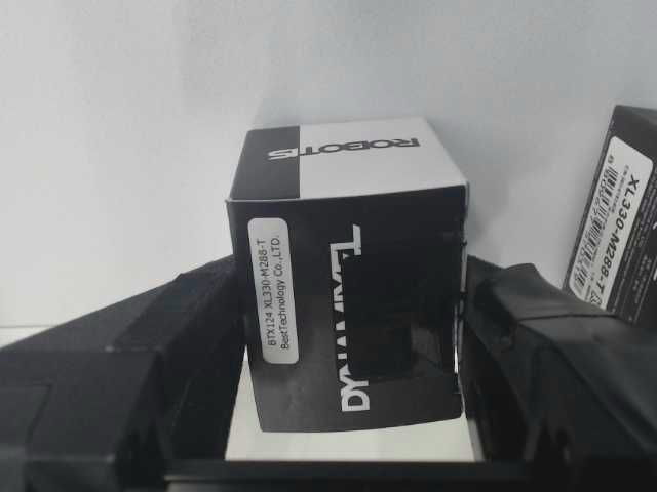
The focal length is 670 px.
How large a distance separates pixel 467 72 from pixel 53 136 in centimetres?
11.2

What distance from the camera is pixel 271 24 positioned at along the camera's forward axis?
16.8 cm

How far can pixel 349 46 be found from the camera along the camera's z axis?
0.556 feet

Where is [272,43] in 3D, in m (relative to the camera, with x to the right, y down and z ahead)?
(-0.013, -0.054, 0.170)

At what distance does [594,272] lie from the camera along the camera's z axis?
0.178 meters

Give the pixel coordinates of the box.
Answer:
(344, 277)

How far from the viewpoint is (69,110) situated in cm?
17.9

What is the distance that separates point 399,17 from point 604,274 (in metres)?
0.084

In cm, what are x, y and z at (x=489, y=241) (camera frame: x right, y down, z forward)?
(4.7, -0.4, 19.2)

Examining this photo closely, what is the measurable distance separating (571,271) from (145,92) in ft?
0.424

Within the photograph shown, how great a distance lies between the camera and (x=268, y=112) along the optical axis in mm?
177

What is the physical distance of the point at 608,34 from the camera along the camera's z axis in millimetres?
167

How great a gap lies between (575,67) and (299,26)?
0.071 meters

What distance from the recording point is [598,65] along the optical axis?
0.170 meters

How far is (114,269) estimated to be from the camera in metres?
0.199
